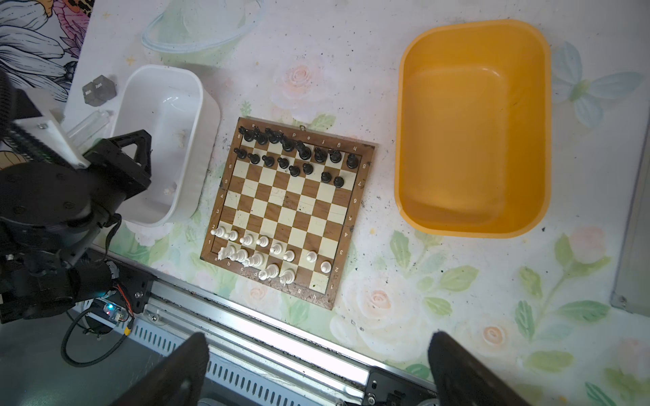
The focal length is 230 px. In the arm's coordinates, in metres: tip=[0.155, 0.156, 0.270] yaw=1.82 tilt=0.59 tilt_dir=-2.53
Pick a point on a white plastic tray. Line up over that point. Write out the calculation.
White plastic tray: at (207, 144)
Where the gripper would land: (355, 263)
Offset right in the picture: about -0.250 m
Offset up in the picture: about 0.189 m
Picture right, in the arm's axes = (cos(yaw), sin(yaw)) = (cos(1.82), sin(1.82)) = (-0.247, 0.969)
Picture up, in the arm's axes = (-sin(yaw), cos(yaw)) = (-0.969, -0.247)
Move = offset right * picture right + offset up * picture up = -0.250 * (-0.247, 0.969) + 0.189 * (-0.969, -0.247) = (-0.121, -0.289) m
Goal = tip + move = (0.155, 0.156) + (-0.121, -0.289) = (0.034, -0.133) m
Distance to move = sqrt((-0.121)^2 + (-0.289)^2) = 0.313 m
Lined up already (within 0.02 m)? 0.313 >= 0.02, so no
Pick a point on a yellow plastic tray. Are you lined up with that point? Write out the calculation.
Yellow plastic tray: at (471, 140)
Where the gripper would land: (355, 263)
Offset right in the picture: about 0.168 m
Offset up in the picture: about 0.167 m
Picture right, in the arm's axes = (cos(yaw), sin(yaw)) = (cos(1.82), sin(1.82)) = (-0.247, 0.969)
Picture up, in the arm's axes = (-sin(yaw), cos(yaw)) = (-0.969, -0.247)
Move = offset right * picture right + offset up * picture up = 0.168 * (-0.247, 0.969) + 0.167 * (-0.969, -0.247) = (-0.203, 0.122) m
Goal = tip + move = (0.155, 0.156) + (-0.203, 0.122) = (-0.048, 0.278) m
Distance to move = sqrt((-0.203)^2 + 0.122^2) = 0.237 m
Lined up (within 0.02 m)? 0.237 >= 0.02, so no
